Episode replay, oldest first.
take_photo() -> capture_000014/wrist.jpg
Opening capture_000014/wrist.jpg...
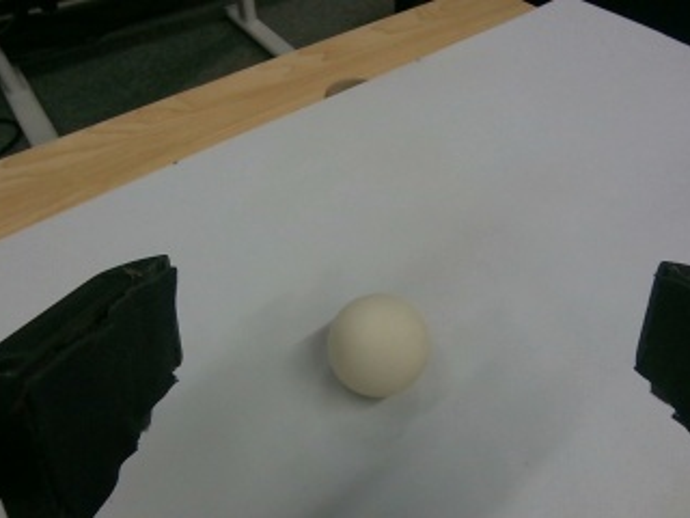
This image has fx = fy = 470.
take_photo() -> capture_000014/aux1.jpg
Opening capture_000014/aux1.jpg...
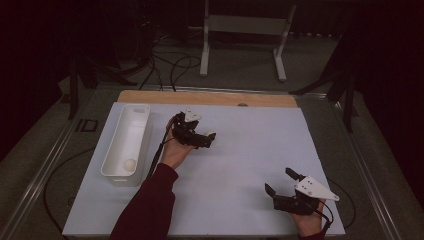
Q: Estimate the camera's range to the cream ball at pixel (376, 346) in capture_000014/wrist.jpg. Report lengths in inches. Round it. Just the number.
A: 7
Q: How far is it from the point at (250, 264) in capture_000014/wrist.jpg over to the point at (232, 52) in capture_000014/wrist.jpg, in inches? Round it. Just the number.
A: 60
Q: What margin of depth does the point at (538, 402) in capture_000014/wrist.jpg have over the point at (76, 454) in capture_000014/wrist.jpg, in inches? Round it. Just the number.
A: 5
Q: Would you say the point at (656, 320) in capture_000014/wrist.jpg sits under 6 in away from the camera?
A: Yes.
